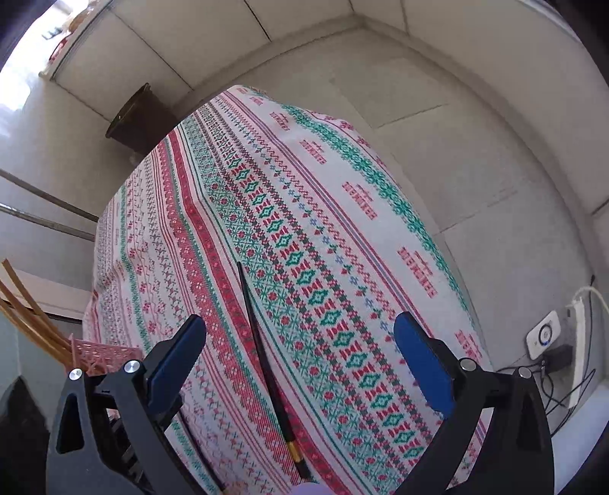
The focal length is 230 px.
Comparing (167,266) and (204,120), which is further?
(204,120)

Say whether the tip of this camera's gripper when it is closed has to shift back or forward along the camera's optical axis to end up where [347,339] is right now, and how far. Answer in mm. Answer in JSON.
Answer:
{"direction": "forward", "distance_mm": 22}

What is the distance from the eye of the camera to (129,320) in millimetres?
250

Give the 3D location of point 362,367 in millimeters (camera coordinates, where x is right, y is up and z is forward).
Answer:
(42, -78, 142)

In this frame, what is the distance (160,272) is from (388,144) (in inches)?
20.06

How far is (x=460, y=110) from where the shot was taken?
16.47 inches

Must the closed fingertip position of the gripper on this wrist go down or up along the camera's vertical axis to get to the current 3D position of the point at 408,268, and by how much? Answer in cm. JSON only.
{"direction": "up", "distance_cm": 2.5}

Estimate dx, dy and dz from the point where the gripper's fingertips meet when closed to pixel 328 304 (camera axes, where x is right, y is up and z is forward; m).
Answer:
(0.019, -0.001, 0.035)

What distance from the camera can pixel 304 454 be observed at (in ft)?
0.438

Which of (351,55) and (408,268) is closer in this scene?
(408,268)

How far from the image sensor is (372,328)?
0.483ft

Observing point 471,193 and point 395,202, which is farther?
point 471,193

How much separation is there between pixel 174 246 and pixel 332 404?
22.3 centimetres

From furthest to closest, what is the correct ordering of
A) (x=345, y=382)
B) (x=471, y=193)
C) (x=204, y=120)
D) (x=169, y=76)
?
(x=169, y=76)
(x=471, y=193)
(x=204, y=120)
(x=345, y=382)

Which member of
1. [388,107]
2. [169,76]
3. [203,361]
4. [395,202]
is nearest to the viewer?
[395,202]

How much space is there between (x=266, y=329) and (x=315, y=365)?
1.88 inches

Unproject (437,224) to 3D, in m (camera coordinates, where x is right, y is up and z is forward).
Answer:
(0.260, 0.052, 0.389)

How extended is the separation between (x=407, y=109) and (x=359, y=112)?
129 millimetres

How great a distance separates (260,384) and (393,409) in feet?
0.340

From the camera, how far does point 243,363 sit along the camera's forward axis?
0.174 meters

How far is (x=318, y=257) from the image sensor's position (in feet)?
0.580

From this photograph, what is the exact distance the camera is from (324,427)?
0.137m

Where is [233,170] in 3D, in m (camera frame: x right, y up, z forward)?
(-0.069, 0.084, 0.226)

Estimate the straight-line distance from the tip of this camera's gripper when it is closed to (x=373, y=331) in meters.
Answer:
0.054

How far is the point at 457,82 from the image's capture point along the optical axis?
1.434 feet

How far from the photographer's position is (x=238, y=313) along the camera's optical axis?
0.621 feet

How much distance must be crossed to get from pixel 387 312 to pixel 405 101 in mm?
595
